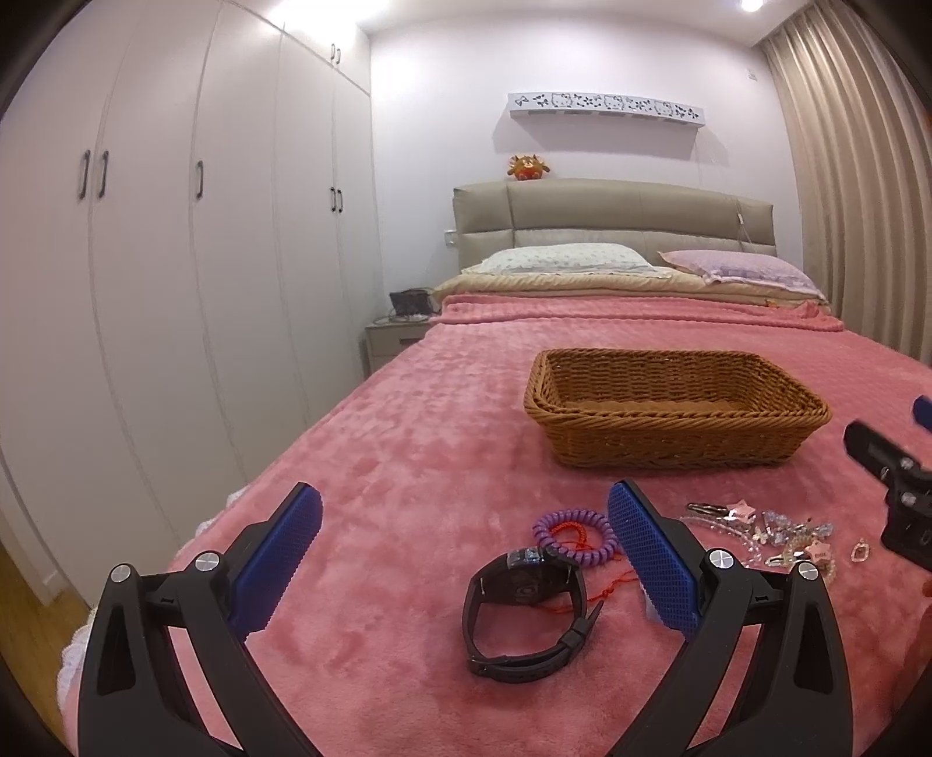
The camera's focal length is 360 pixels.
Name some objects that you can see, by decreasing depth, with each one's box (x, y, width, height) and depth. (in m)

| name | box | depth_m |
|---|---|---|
| orange plush toy | [507, 154, 43, 27] | 1.654 |
| white wall shelf | [509, 92, 196, 36] | 1.522 |
| white pillow | [464, 242, 209, 36] | 1.226 |
| light purple pillow | [660, 250, 167, 51] | 1.087 |
| brown wicker basket | [524, 349, 307, 120] | 0.378 |
| red string bracelet | [538, 521, 100, 93] | 0.200 |
| purple spiral hair tie | [533, 510, 87, 58] | 0.181 |
| black smartwatch | [462, 547, 141, 137] | 0.157 |

